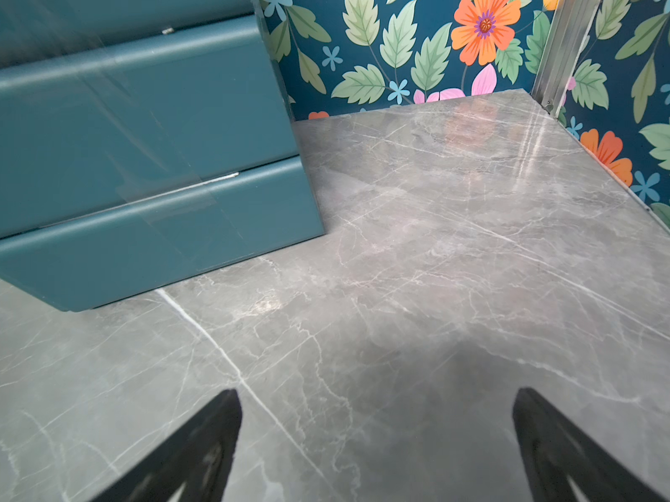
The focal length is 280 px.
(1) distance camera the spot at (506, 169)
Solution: Maybe 27.9cm.
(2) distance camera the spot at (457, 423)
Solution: Maybe 15.1cm.
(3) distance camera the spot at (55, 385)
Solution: Maybe 21.6cm.
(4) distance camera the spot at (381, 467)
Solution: Maybe 14.8cm.
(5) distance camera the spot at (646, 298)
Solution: Maybe 17.4cm.
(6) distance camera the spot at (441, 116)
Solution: Maybe 36.8cm.
